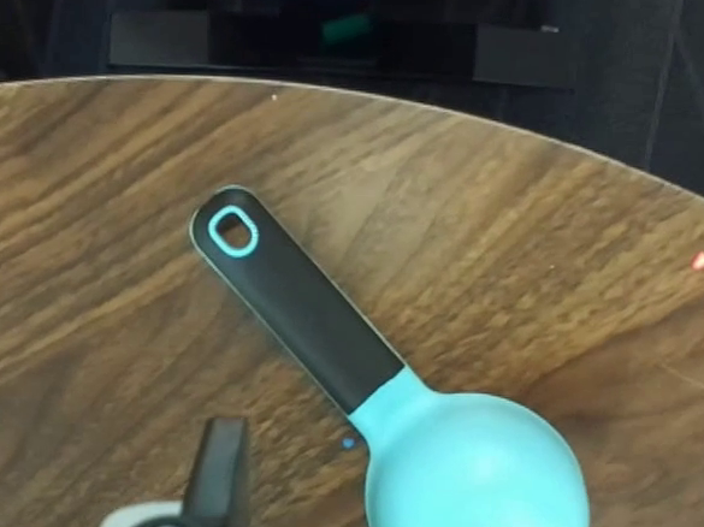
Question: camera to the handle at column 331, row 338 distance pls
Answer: 25.2 centimeters.

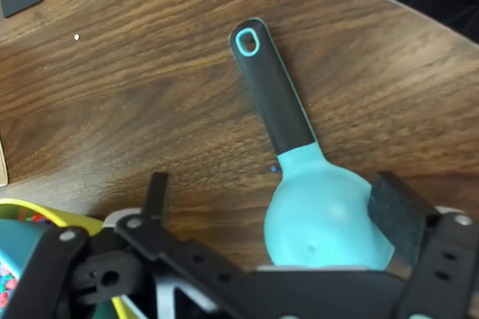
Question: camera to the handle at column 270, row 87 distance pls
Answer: 20.2 centimeters.

